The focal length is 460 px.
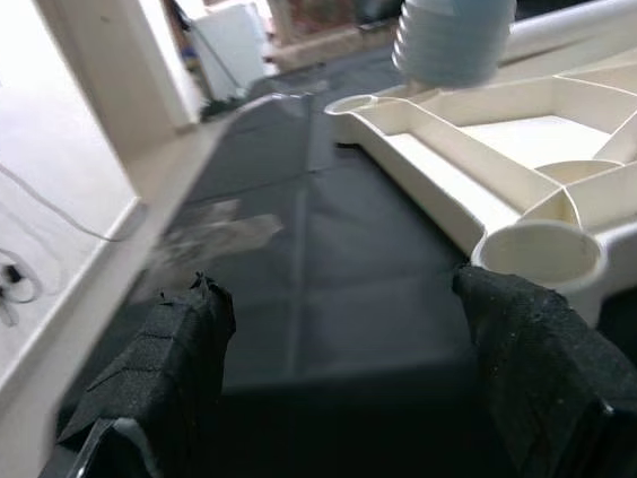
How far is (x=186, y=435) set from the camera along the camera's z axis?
2.96 inches

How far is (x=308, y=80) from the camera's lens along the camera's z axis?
827 mm

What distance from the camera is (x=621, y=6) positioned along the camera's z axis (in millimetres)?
511

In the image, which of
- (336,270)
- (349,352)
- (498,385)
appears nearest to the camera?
(498,385)

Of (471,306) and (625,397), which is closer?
(625,397)

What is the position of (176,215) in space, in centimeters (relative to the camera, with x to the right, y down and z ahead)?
(-14.5, -2.4, 47.3)

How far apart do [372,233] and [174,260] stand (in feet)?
0.555

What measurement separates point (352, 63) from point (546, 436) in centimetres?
84.9

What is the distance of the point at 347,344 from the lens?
0.255 metres

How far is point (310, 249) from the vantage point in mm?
351

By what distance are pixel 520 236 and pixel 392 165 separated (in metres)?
0.196

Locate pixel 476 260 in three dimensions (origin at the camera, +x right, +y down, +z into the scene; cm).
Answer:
(7.5, 1.1, 22.0)

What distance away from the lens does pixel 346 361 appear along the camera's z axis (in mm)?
244

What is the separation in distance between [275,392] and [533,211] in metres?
0.166

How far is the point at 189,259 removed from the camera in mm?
384

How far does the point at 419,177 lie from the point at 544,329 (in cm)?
28.9

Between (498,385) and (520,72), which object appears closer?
(498,385)

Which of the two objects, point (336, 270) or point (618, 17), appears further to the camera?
point (618, 17)

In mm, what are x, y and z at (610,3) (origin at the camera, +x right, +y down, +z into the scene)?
(319, -257, 513)

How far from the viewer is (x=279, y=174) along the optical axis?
1.623 ft

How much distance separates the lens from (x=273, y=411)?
234 millimetres

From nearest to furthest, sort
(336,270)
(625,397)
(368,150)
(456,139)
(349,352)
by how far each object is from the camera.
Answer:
(625,397) < (349,352) < (336,270) < (456,139) < (368,150)

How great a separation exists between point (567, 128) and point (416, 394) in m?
0.300
